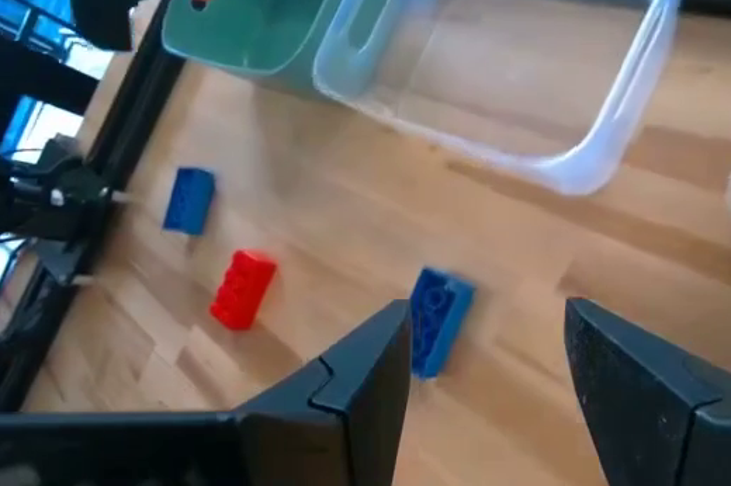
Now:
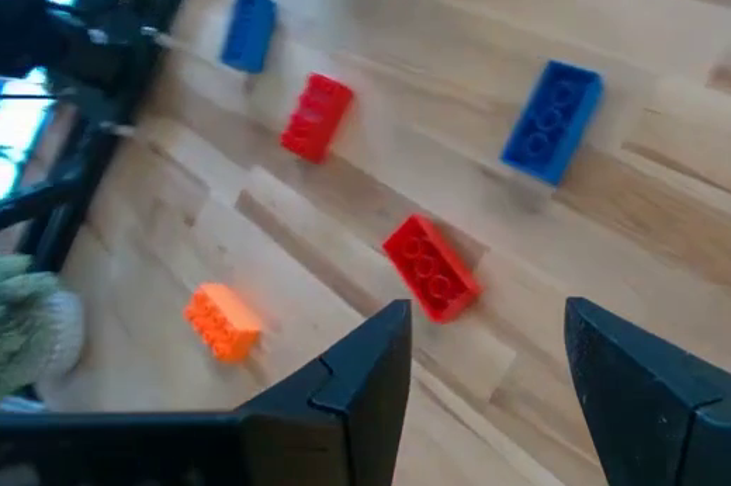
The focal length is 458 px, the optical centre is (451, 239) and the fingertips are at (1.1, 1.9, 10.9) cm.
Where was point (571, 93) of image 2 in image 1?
[442, 298]
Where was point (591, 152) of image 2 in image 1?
[467, 345]
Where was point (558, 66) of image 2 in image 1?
[431, 274]
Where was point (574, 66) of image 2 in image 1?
[444, 275]
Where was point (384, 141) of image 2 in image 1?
[300, 312]
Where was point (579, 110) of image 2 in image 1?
[449, 315]
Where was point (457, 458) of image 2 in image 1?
out of view
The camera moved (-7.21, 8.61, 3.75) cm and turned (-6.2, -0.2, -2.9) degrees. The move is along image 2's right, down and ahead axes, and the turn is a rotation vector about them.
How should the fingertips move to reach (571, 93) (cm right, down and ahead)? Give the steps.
Same point in image 1: (442, 298)
Lens distortion: small
With the camera's turn undone = (442, 298) rotated by (6.2, 0.2, 2.9) degrees = (442, 248)
Shift in y = 248 - 93 = 155 px
Pixels from centre = 248 - 239 = 9 px
Depth = (focal length * move down - pixels from centre * move ahead) / shift = (458 * 8.61 - 9 * 3.75) / 155 = (3943.38 - 33.75) / 155 = 3909.63 / 155 = 25.2 cm
Right of the camera = (x - centre x) * depth / focal length = (571 - 451) * 25.2 / 458 = 6.6 cm
Down from the camera = (y - centre y) * depth / focal length = (93 - 239) * 25.2 / 458 = -8.0 cm
Offset = (right, down, depth) - fingertips = (6.6, -8.0, 25.2) - (1.1, 1.9, 10.9) = (5.5, -9.9, 14.3) cm
Is that point where the fingertips would close? no
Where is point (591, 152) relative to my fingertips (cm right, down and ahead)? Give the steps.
Same point in image 1: (467, 345)
Lens distortion: small
With the camera's turn undone = (467, 345) rotated by (6.2, 0.2, 2.9) degrees = (464, 295)
Shift in y = 295 - 152 = 143 px
Pixels from centre = 295 - 239 = 56 px
Depth = (focal length * move down - pixels from centre * move ahead) / shift = (458 * 8.61 - 56 * 3.75) / 143 = (3943.38 - 210) / 143 = 3733.38 / 143 = 26.1 cm
Right of the camera = (x - centre x) * depth / focal length = (591 - 451) * 26.1 / 458 = 8.0 cm
Down from the camera = (y - centre y) * depth / focal length = (152 - 239) * 26.1 / 458 = -5.0 cm
Offset = (right, down, depth) - fingertips = (8.0, -5.0, 26.1) - (1.1, 1.9, 10.9) = (6.9, -6.9, 15.2) cm
Is that point where the fingertips would close? no
